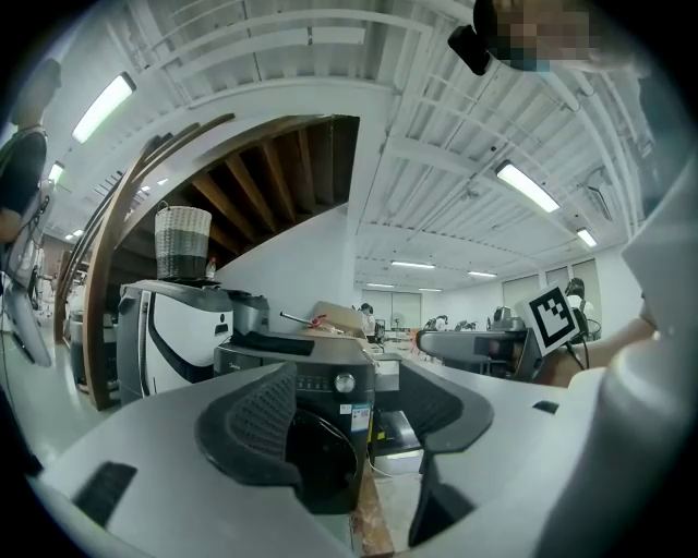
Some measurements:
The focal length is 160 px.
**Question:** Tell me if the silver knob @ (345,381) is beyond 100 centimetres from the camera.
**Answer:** Nope

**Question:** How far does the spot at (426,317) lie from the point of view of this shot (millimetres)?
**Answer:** 5685 millimetres

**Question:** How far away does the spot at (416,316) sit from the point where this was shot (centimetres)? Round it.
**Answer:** 571 centimetres

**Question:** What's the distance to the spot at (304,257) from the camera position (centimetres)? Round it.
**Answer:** 205 centimetres

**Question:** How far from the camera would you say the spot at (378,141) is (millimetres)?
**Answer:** 1113 millimetres

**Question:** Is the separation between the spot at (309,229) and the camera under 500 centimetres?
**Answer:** Yep

